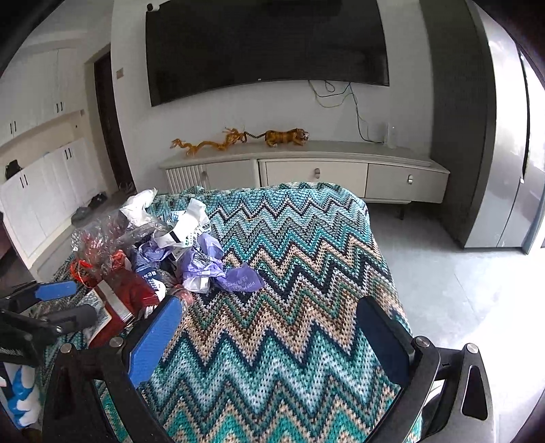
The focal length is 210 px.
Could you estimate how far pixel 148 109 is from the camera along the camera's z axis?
113.9cm

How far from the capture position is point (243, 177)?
43.83 inches

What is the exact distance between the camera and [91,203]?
1.86 meters

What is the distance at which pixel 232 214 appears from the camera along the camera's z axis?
0.37 m

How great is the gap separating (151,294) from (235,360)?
9.4 cm

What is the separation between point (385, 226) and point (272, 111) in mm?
965

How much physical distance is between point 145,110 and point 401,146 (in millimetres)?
1849

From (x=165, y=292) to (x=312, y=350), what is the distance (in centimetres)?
15.3

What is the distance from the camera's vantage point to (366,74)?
846 mm

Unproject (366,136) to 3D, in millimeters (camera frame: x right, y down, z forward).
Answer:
(622, -650, 1130)

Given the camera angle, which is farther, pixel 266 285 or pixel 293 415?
pixel 266 285

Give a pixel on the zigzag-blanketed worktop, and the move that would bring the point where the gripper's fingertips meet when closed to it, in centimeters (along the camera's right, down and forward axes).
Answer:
[290,307], offset (2.0, 3.5, 7.6)

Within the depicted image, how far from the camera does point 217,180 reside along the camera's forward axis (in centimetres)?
113.6

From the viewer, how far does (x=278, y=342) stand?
0.17 meters

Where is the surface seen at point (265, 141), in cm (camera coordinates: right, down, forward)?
(-2.1, -59.1, 120.4)

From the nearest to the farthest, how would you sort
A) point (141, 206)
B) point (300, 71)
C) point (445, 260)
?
point (141, 206)
point (445, 260)
point (300, 71)

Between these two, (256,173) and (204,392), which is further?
(256,173)

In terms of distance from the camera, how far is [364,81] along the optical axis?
0.88 meters
